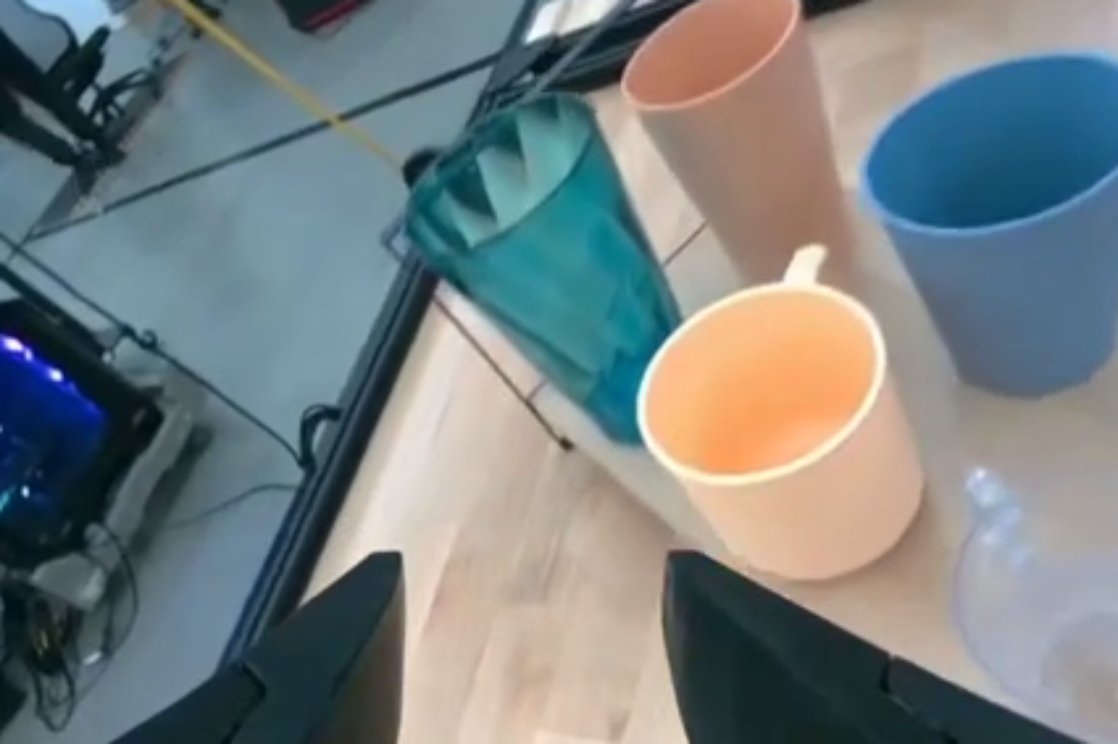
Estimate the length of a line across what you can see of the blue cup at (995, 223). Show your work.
Real size: about 11.6 cm
Edge pixels: (966, 381), (1026, 58)
Size in pixels = sqrt((1026 - 966)^2 + (381 - 58)^2) = 329 px
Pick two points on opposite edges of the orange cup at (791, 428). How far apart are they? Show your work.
Real size: about 10.9 cm
Edge pixels: (711, 308), (876, 555)
Size in pixels = sqrt((876 - 711)^2 + (555 - 308)^2) = 297 px
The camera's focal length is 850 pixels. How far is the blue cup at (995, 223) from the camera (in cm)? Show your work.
Distance = focal length * real size / size in pixels = 850 * 11.6 / 329 = 30.0 cm
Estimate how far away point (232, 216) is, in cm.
327.2
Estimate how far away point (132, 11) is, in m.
5.088
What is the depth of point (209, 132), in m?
4.055
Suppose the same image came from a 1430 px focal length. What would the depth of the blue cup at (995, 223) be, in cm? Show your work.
Distance = focal length * real size / size in pixels = 1430 * 11.6 / 329 = 50.4 cm
